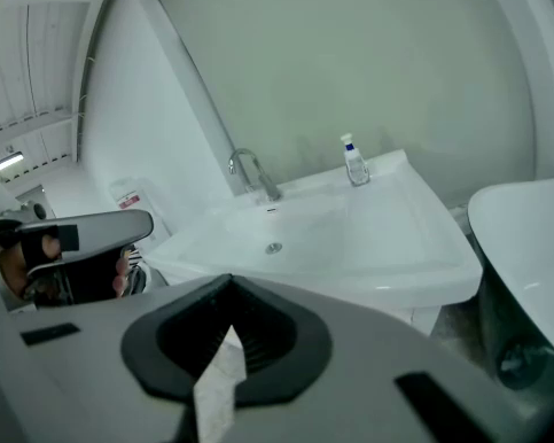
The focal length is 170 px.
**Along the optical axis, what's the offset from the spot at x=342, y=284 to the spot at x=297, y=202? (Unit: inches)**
15.2 inches.

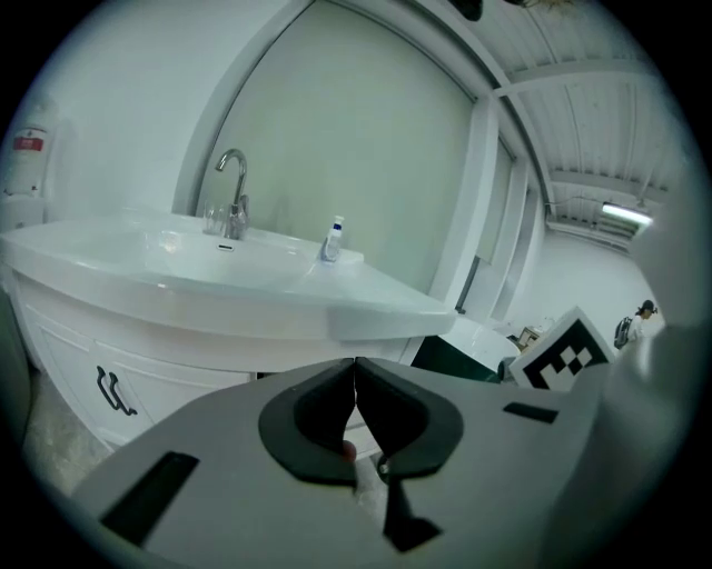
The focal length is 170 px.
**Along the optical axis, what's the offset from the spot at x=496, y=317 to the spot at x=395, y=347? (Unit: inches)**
-66.9 inches.

